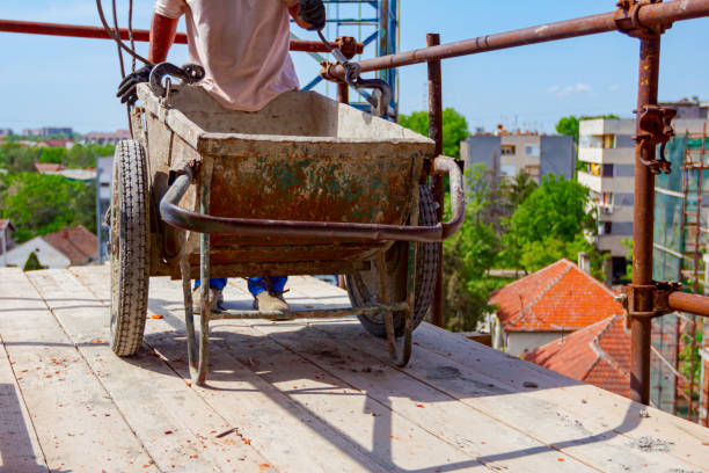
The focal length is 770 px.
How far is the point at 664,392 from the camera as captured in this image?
63.7 feet

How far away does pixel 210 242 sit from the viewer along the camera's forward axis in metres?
2.80

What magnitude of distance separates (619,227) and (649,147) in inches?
2349

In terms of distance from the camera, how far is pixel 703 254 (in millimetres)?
19094

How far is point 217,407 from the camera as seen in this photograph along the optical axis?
2572mm

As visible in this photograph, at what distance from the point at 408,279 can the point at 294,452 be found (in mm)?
1004

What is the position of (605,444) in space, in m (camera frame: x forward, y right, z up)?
(2.30, 0.75, -0.62)

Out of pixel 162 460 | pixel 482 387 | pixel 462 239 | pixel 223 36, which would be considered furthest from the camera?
pixel 462 239

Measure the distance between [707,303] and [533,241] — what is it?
2150 inches

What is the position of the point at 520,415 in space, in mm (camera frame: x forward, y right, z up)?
(2551, 550, -592)

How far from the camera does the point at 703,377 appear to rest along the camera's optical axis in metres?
15.0

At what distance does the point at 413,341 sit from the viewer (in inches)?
140

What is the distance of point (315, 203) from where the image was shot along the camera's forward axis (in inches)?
109

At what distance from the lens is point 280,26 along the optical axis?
3688 millimetres

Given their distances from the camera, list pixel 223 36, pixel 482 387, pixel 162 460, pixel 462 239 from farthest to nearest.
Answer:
pixel 462 239 > pixel 223 36 > pixel 482 387 > pixel 162 460

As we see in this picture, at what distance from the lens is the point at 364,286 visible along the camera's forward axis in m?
3.63

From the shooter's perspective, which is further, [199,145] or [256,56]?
[256,56]

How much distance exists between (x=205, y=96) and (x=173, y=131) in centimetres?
83

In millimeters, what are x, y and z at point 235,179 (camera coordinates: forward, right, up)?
(2625, -404, 195)

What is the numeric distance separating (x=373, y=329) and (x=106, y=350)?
1.19m

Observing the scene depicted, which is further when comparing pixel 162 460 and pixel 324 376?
pixel 324 376

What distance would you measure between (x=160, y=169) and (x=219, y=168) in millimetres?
699

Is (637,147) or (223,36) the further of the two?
(223,36)
